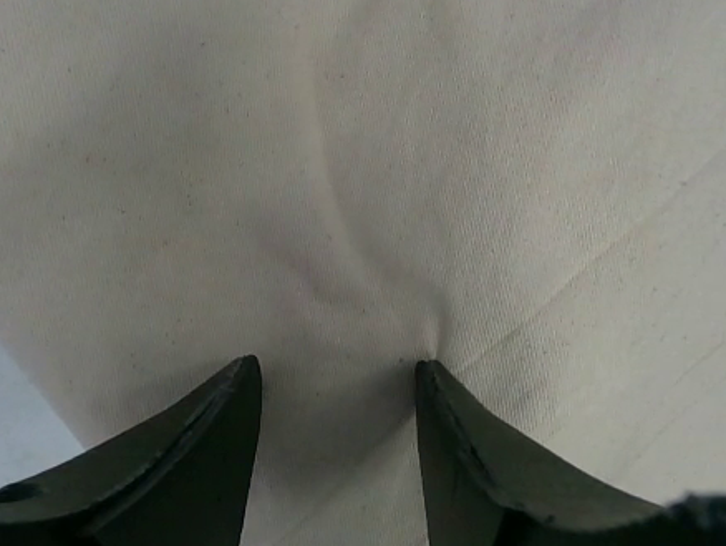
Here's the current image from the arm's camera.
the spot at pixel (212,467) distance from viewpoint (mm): 102
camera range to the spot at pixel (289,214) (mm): 155
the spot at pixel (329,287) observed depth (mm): 161
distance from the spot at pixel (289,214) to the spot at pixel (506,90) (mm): 59
